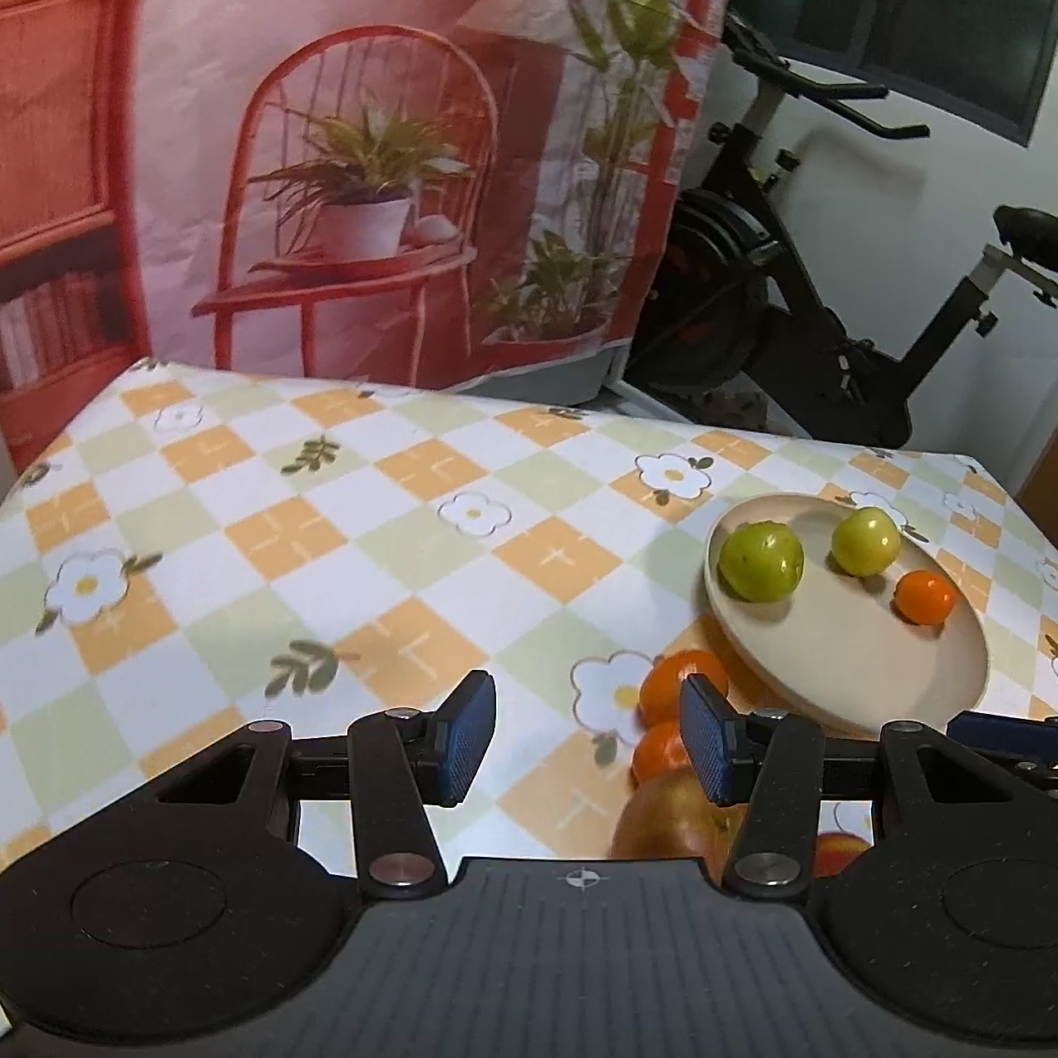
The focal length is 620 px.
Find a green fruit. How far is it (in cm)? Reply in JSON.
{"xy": [760, 564], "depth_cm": 33.4}
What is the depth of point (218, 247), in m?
0.589
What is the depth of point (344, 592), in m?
0.308
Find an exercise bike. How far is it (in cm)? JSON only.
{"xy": [710, 324], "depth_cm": 135.0}
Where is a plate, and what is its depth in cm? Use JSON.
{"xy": [834, 651], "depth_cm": 34.0}
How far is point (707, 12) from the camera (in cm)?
86.4
